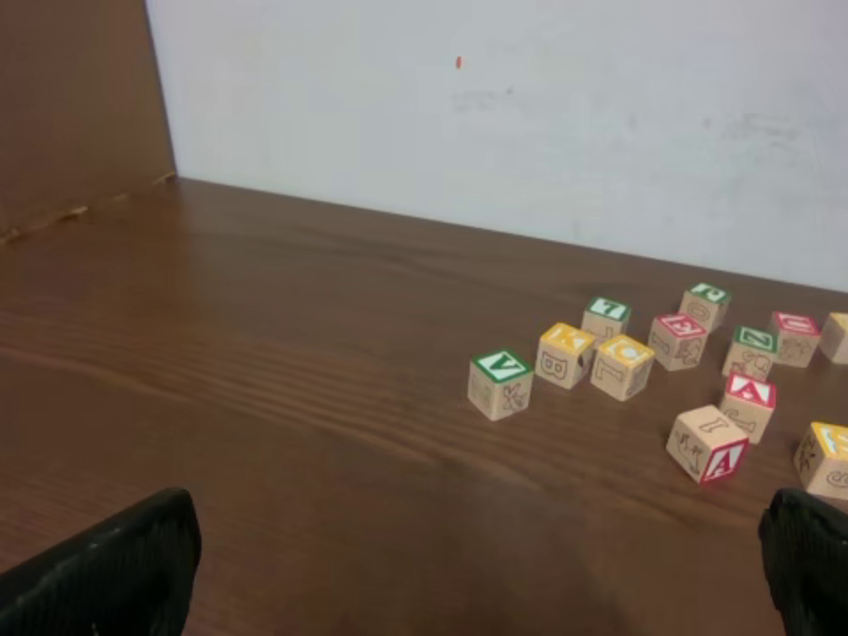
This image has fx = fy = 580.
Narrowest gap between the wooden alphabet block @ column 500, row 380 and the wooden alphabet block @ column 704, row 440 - 8.7 cm
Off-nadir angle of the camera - 59°
